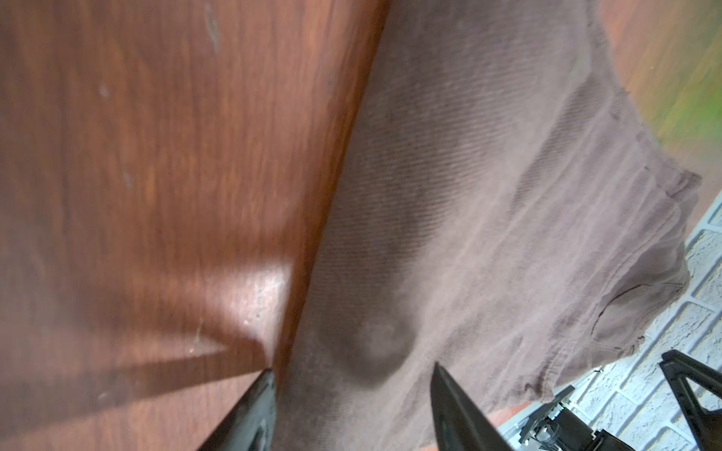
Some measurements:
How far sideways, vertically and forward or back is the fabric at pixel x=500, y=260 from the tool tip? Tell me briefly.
7 centimeters right, 2 centimeters up and 4 centimeters forward, gripper frame.
